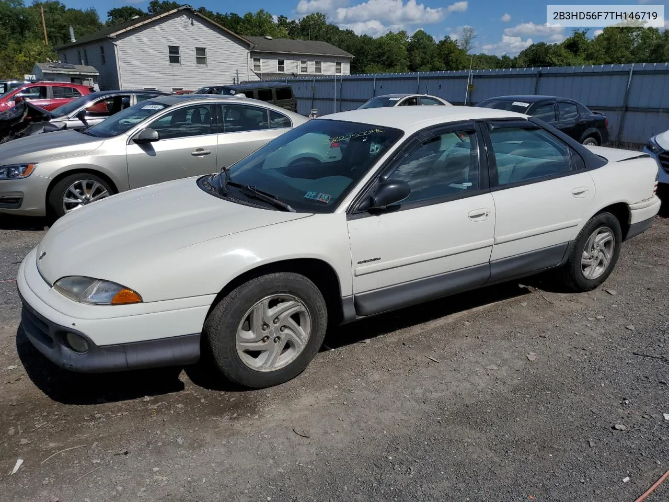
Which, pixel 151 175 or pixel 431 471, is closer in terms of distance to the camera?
pixel 431 471

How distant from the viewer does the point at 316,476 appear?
2.65 meters

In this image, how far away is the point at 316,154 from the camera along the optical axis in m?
4.02

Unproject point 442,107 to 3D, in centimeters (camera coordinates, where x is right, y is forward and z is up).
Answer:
(89, 435, 117)

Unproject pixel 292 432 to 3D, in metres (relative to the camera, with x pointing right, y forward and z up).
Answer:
(-0.24, 2.98, -1.02)

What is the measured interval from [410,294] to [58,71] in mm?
32593

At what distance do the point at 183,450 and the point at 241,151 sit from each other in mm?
5374

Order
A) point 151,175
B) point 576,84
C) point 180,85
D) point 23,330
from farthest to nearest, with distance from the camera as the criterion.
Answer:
point 180,85
point 576,84
point 151,175
point 23,330

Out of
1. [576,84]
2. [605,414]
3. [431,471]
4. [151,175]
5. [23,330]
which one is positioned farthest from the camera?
[576,84]

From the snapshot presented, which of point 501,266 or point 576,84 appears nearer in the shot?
point 501,266

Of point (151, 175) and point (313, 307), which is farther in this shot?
point (151, 175)

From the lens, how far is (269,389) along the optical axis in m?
3.39

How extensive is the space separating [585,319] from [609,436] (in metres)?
1.70

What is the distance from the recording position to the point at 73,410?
3.11 meters

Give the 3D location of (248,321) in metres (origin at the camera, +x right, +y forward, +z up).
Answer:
(-0.52, 3.19, -0.43)

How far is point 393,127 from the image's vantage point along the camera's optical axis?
12.6ft

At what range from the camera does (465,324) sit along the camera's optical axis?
14.4ft

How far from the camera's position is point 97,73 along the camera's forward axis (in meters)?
33.6

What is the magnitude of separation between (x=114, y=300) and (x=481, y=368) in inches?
96.0

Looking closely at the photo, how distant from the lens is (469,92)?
66.3 ft

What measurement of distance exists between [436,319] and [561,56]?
62.2 meters

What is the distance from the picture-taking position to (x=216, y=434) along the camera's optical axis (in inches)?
116

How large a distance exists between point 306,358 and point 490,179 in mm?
1953
